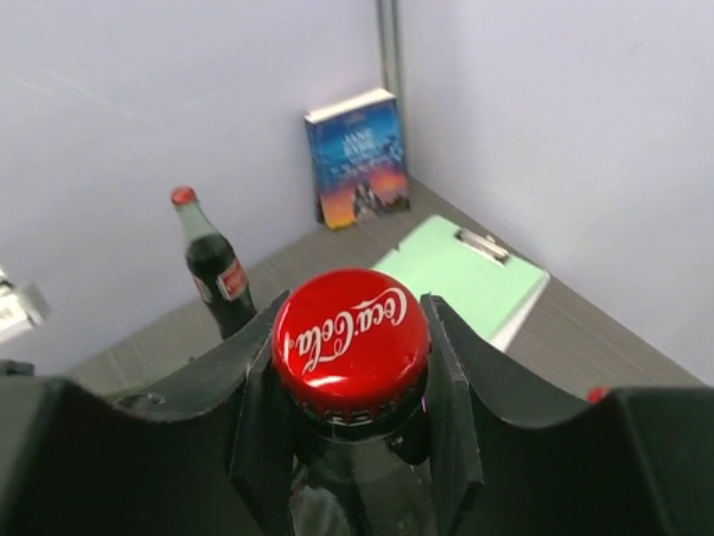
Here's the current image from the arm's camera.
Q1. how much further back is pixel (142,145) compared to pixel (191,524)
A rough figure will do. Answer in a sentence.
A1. How much farther pixel (142,145) is than pixel (191,524) from the camera: 659mm.

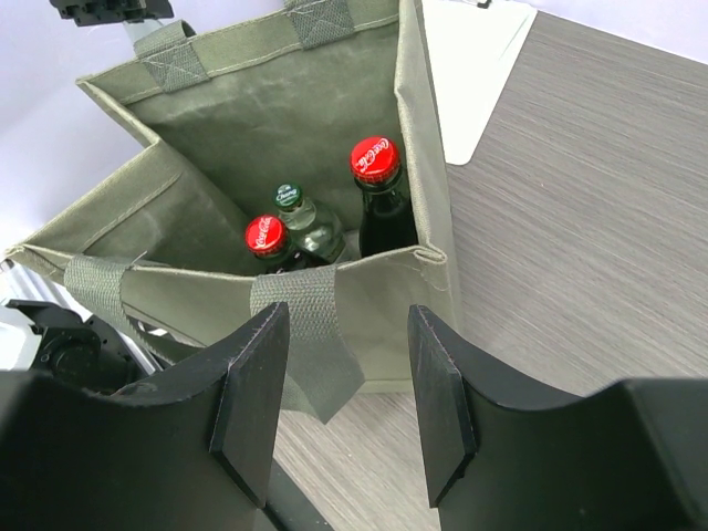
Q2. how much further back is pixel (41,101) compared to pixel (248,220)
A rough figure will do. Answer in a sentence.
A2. How much farther pixel (41,101) is than pixel (248,220) from the camera: 119mm.

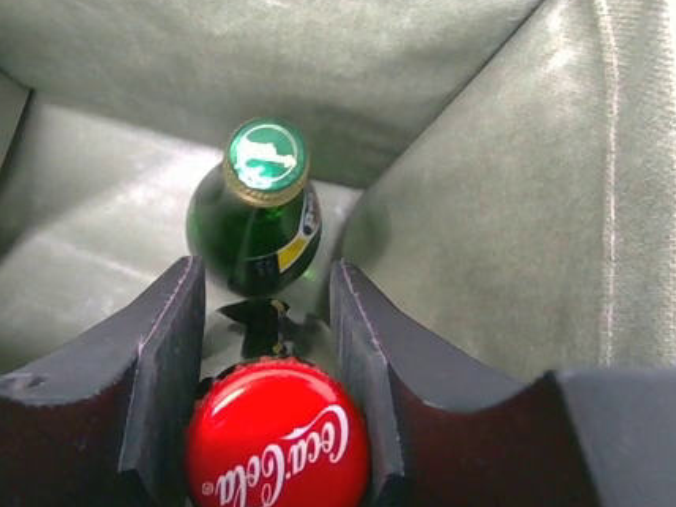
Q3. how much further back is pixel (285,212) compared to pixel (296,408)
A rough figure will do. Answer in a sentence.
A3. How much farther pixel (285,212) is than pixel (296,408) from the camera: 131mm.

